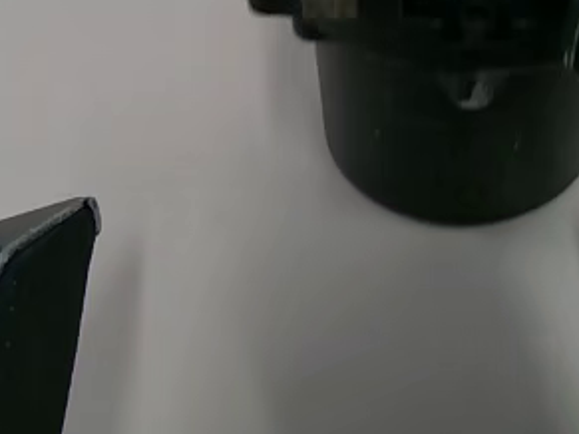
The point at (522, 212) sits 125 millimeters from the camera.
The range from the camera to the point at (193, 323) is 122 millimeters.
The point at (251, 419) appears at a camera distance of 111 millimeters.
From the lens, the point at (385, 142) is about 116 millimeters away.
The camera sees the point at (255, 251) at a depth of 128 millimeters.
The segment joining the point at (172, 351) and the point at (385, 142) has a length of 45 millimeters.
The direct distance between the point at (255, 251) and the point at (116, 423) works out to 34 millimeters.
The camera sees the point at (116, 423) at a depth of 114 millimeters.
